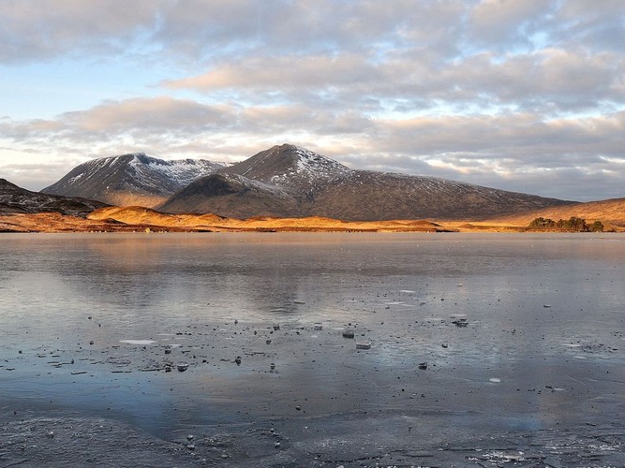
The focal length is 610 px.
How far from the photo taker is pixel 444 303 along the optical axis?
2472 centimetres

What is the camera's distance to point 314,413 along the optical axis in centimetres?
1093

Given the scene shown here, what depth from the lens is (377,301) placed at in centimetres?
2513

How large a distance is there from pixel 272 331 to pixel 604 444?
10594mm

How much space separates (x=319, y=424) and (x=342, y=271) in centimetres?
2972

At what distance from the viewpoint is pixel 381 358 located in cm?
1491

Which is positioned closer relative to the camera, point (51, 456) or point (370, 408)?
point (51, 456)

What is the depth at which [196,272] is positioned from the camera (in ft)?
126

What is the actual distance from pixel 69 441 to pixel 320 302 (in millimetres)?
15849

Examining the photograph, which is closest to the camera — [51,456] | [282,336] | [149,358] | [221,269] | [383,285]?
[51,456]

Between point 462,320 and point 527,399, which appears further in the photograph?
point 462,320

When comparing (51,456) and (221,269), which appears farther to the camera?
(221,269)

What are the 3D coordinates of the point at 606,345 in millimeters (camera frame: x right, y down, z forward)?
(7926, 3020, 16539)

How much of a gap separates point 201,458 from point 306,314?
1308 cm

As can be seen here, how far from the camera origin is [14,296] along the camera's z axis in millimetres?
26406

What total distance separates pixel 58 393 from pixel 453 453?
7682 millimetres

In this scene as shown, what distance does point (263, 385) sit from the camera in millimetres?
12627

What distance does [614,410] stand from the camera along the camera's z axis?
440 inches

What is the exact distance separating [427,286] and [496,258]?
26.6m

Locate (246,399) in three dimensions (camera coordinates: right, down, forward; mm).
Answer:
(-1255, 3165, 11638)

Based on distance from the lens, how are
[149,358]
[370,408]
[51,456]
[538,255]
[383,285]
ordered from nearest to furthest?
[51,456]
[370,408]
[149,358]
[383,285]
[538,255]

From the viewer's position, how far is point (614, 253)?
67745 mm

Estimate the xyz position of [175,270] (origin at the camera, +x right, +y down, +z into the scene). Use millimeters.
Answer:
(-9183, 2430, 40776)
